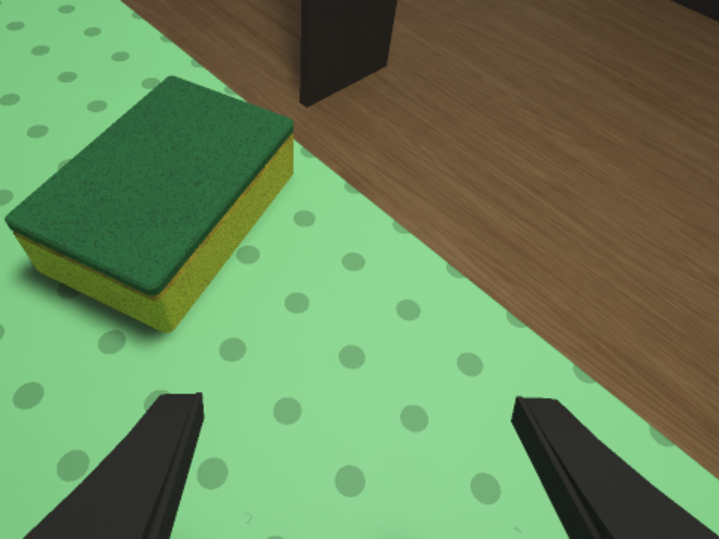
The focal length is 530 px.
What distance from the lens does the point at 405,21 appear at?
77.57 inches

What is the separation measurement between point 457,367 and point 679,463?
8.3cm

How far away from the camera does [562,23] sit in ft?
6.774

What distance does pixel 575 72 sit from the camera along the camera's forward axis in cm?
187.5

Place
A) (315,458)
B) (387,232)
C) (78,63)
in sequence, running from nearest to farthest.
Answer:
(315,458) → (387,232) → (78,63)

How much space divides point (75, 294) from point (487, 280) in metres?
1.175

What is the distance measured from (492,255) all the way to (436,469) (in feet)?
3.977

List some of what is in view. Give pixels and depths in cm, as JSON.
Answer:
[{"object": "sponge", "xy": [158, 201], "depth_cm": 20.1}]

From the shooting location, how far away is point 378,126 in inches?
63.24

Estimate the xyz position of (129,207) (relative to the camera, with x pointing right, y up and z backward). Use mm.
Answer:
(-87, 24, -198)

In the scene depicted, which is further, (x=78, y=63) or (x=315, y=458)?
(x=78, y=63)

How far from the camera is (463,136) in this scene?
1615 millimetres

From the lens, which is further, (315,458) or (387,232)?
(387,232)

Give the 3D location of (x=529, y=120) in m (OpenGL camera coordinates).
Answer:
(0.528, 0.464, -1.693)

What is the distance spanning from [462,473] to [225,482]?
0.265ft

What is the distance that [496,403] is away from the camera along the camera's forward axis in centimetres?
20.4

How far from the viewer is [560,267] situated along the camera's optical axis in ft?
4.447

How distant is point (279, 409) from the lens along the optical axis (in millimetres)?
193
